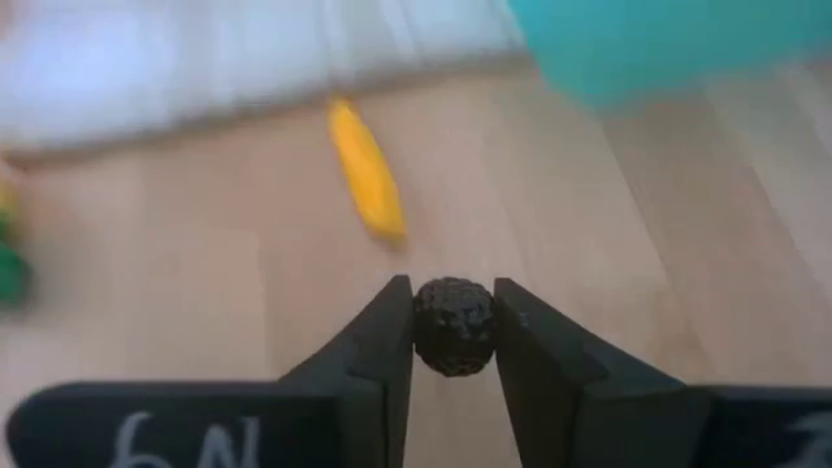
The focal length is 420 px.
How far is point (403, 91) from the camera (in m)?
0.187
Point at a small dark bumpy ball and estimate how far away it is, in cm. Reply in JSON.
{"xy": [453, 324], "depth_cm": 9.7}
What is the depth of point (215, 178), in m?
0.177
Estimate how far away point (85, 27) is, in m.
0.209
